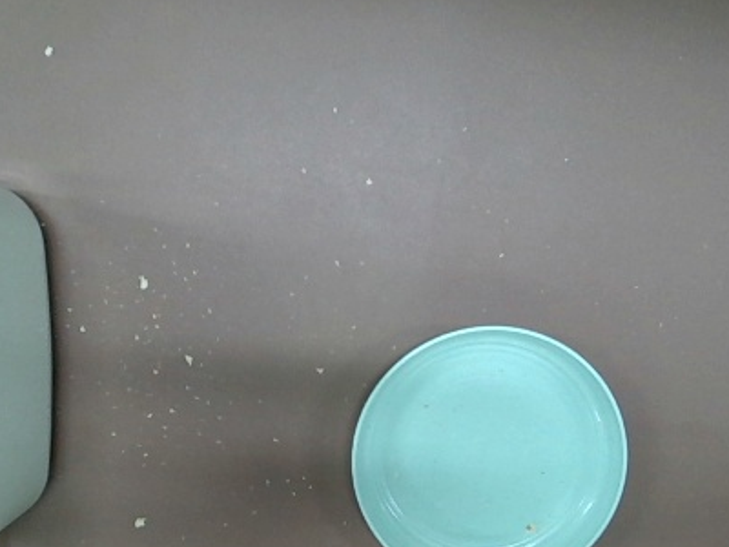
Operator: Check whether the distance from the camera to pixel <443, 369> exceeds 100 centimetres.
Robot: no
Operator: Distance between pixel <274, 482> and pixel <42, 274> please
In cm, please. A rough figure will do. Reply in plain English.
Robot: Around 23 centimetres, point to point.
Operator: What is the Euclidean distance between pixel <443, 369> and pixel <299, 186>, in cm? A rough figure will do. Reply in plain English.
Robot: Straight line: 17 centimetres.
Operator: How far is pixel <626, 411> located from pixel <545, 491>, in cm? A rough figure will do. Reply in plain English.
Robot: My estimate is 8 centimetres.
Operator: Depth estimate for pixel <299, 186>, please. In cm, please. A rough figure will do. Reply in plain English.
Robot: Looks like 51 centimetres.
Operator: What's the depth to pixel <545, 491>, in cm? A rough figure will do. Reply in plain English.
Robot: 52 centimetres.
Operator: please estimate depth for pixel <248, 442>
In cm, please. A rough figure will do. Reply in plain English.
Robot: 52 centimetres or so.
